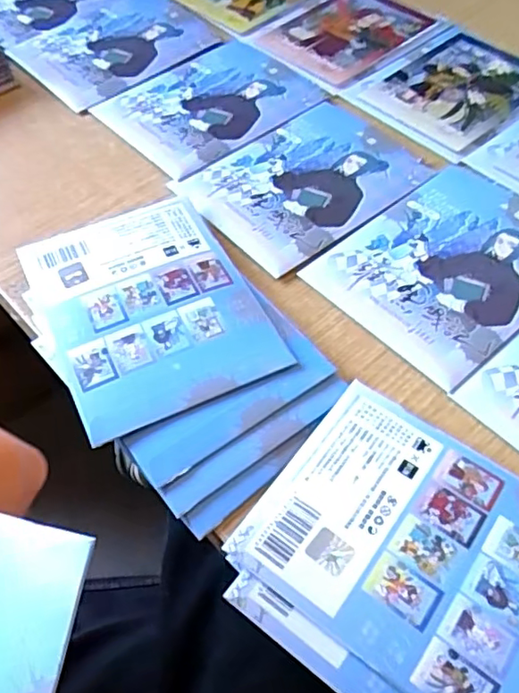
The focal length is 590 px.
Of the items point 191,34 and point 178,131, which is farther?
point 191,34

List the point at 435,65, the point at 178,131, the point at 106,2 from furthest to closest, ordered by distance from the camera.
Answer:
1. the point at 106,2
2. the point at 435,65
3. the point at 178,131

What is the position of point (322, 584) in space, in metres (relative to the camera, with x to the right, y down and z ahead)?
(0.026, 0.097, 0.236)

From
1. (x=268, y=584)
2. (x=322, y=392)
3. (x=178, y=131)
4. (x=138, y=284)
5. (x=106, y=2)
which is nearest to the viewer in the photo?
(x=268, y=584)

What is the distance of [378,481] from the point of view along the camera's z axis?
264 millimetres

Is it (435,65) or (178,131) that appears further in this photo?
(435,65)

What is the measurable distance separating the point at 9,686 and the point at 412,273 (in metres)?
0.283

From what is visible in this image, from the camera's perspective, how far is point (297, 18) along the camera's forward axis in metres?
0.500

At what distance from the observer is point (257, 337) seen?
1.004 feet

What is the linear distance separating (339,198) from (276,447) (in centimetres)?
17.7

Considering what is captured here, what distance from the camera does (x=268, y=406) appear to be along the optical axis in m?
0.287

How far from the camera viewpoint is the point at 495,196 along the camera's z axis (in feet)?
1.232

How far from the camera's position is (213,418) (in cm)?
28.1

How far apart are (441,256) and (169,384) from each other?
17.7 cm

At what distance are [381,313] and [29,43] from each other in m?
0.377

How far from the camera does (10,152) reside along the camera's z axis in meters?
0.408

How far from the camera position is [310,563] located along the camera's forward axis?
24.0cm

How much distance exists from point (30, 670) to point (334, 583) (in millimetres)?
135

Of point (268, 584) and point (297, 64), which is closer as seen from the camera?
point (268, 584)

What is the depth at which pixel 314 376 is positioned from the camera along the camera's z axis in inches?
11.70

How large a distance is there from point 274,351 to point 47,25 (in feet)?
1.266

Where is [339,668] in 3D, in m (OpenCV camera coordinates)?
(0.031, 0.125, 0.224)

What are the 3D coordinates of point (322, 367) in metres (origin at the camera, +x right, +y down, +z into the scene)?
(0.031, 0.011, 0.301)
